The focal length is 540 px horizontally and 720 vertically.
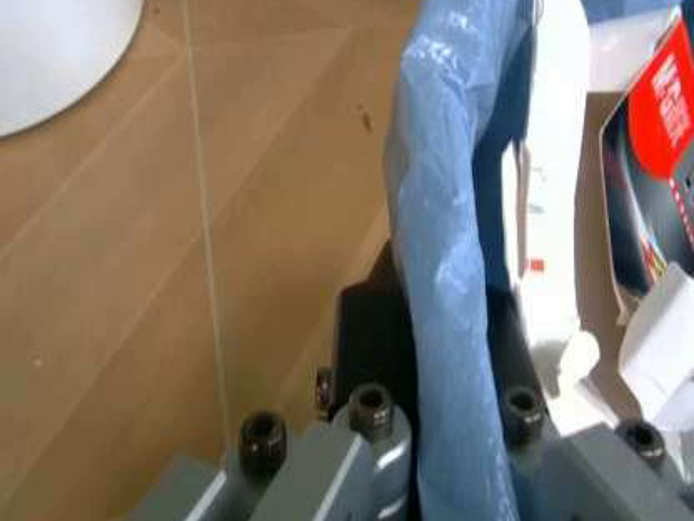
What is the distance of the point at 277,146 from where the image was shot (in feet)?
1.984

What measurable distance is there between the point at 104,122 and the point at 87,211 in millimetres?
90

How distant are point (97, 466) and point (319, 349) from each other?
19.8cm

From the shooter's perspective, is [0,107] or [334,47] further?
[334,47]

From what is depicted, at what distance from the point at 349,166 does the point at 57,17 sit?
0.309 metres

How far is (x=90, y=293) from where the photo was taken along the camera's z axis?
51.5cm

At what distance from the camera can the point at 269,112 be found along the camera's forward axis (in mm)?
624

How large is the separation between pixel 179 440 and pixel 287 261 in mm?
163

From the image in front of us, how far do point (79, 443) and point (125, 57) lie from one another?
34.8cm

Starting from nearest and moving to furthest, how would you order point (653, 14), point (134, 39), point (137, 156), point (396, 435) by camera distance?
point (396, 435), point (653, 14), point (137, 156), point (134, 39)

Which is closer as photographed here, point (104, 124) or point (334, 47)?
point (104, 124)

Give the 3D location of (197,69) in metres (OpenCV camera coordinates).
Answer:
(-0.174, -0.168, 0.644)

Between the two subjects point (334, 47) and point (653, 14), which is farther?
point (334, 47)

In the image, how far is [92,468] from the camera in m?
0.450

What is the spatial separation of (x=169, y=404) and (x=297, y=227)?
0.180 metres

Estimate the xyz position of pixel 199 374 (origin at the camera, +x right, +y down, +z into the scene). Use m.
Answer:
(-0.132, 0.077, 0.489)

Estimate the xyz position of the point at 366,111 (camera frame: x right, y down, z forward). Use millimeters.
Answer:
(23, -131, 637)

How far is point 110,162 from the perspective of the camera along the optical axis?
1.901ft

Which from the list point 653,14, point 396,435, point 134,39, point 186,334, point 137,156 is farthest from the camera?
point 134,39

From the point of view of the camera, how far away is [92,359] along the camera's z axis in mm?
488

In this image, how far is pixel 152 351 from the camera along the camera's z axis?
49.6 cm

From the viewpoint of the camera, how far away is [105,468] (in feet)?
1.478

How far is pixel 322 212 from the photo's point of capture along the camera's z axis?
22.49 inches
